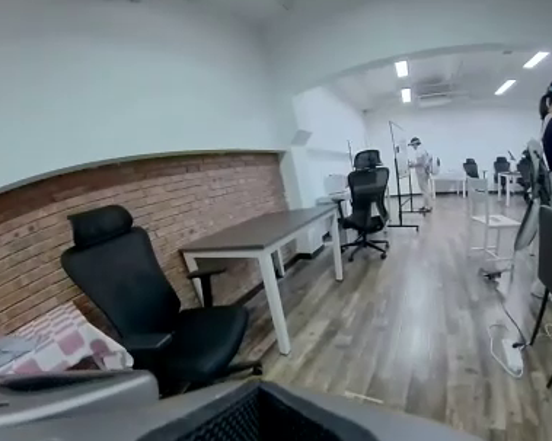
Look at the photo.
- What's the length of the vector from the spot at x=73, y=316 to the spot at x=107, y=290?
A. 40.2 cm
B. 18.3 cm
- B
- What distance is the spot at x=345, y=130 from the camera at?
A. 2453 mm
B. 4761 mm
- B
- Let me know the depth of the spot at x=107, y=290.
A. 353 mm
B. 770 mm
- B
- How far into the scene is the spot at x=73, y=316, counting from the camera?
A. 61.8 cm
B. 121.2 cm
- A
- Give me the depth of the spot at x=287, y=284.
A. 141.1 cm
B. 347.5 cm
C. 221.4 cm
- C
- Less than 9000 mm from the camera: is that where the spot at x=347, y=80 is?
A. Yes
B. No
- A
